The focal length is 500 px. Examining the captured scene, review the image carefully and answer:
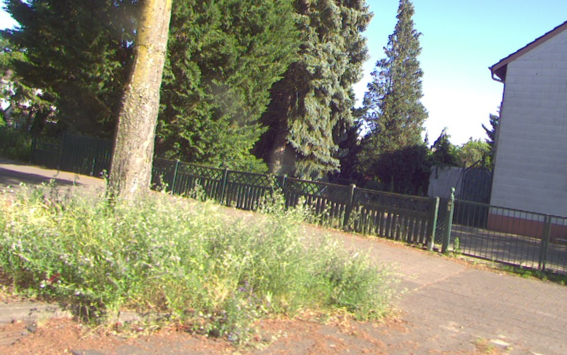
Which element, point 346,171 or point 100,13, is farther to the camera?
point 346,171

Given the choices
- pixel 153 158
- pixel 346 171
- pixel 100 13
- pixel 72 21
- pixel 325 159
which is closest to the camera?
pixel 153 158

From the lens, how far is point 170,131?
14.6m

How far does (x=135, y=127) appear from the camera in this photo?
5.83 m

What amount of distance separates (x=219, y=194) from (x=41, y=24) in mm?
6182

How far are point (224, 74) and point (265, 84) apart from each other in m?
1.24

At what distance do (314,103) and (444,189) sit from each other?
11.5 meters

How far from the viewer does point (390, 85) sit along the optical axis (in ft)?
93.5

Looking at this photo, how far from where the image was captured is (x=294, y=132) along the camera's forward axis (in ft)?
65.2

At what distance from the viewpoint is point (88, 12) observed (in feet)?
43.9

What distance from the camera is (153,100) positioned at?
5.89 meters

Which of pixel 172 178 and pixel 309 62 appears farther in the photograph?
pixel 309 62

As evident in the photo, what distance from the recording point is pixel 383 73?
29085mm

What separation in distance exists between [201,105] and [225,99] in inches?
32.1

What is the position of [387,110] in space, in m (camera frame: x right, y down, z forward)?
(5.86, -3.62, 27.21)

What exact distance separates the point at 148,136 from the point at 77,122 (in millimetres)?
13503

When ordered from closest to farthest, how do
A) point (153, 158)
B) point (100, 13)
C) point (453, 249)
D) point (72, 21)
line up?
point (153, 158)
point (453, 249)
point (100, 13)
point (72, 21)

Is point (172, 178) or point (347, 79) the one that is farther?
point (347, 79)

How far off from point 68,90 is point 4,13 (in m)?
2.54

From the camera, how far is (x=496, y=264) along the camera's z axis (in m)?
8.58

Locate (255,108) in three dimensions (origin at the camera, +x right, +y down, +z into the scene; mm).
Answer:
(-762, -1915, 14534)

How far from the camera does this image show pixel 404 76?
91.9 ft

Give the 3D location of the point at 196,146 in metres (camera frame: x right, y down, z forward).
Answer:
(-2.44, -0.85, 14.51)
